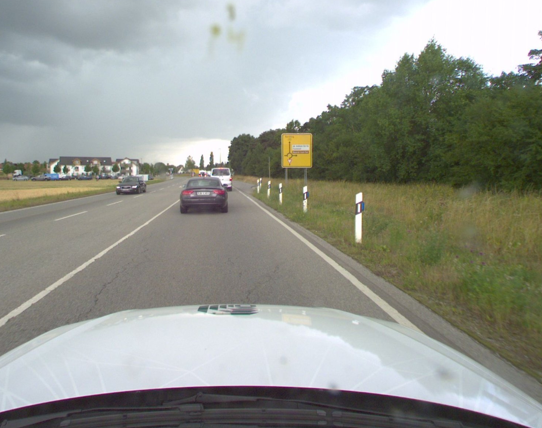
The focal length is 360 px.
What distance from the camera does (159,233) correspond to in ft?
29.4

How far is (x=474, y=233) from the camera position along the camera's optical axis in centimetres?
888

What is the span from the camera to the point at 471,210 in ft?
39.3

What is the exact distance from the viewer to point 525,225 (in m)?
8.15

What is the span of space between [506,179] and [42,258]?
18.7 m

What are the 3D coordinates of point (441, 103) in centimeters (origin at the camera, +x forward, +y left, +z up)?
(2442, -1094, 722)

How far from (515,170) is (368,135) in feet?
30.2

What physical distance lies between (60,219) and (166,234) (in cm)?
589

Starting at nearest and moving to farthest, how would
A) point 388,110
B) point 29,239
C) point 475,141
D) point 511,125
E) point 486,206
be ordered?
point 29,239 < point 486,206 < point 511,125 < point 475,141 < point 388,110

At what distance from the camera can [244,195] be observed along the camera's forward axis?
79.7ft

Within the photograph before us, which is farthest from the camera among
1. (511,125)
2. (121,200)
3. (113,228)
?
(121,200)

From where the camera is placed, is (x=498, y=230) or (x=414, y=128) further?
(x=414, y=128)

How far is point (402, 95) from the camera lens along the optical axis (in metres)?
25.9

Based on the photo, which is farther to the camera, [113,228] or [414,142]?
[414,142]

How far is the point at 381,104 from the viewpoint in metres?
24.3

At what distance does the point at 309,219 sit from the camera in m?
11.2

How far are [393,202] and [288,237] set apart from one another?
23.5ft

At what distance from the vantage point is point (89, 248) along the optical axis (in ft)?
23.5

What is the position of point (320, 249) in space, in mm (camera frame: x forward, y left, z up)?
(7153, -884, -632)

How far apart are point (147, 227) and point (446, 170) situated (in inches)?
818

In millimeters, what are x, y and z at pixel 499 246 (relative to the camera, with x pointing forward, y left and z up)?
(7709, -4324, -556)

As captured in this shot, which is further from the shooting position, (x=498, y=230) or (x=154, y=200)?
(x=154, y=200)

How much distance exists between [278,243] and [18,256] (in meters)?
5.12
